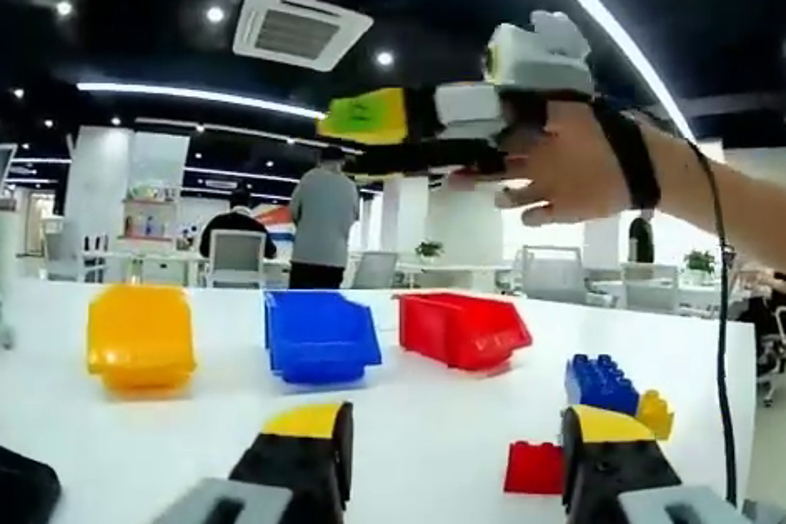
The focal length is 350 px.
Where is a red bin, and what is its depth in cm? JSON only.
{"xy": [467, 333], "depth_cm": 40.8}
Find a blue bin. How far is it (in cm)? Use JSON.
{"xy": [318, 333], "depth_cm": 45.2}
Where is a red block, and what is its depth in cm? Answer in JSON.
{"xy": [533, 466], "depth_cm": 17.6}
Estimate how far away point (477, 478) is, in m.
0.19
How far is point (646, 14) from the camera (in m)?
1.99
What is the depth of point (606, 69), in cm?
301.2
